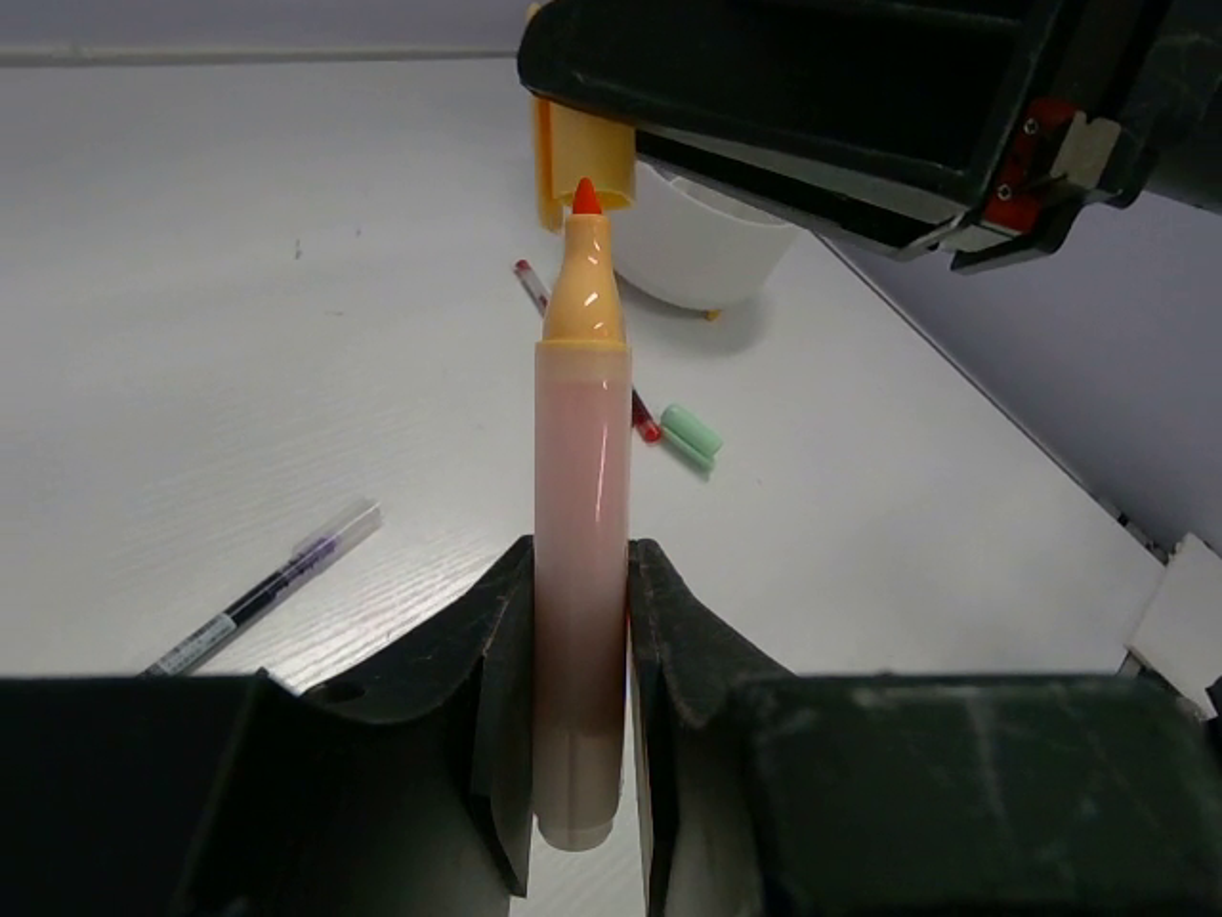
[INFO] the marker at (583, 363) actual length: 10 centimetres.
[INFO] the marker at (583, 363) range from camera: 11 centimetres.
